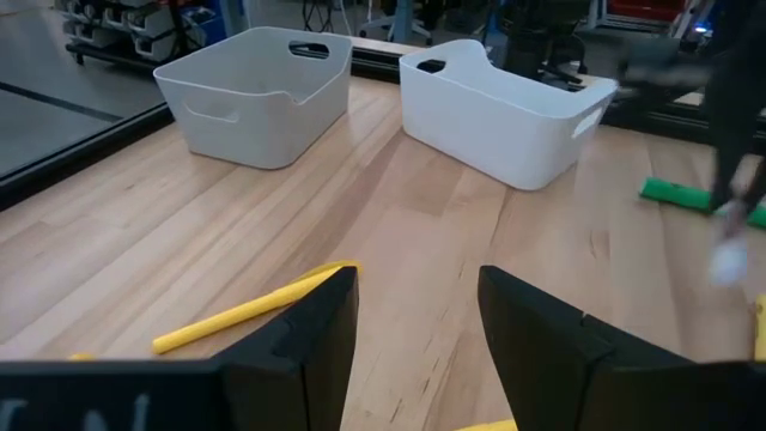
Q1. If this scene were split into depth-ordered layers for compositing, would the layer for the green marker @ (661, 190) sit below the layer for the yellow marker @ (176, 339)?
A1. Yes.

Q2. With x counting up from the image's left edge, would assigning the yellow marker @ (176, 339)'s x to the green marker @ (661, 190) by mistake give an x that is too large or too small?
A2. Too small.

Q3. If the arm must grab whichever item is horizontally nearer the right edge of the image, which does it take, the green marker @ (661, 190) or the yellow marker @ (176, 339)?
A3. The green marker.

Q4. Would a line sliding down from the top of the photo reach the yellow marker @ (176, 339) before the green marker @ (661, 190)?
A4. No.

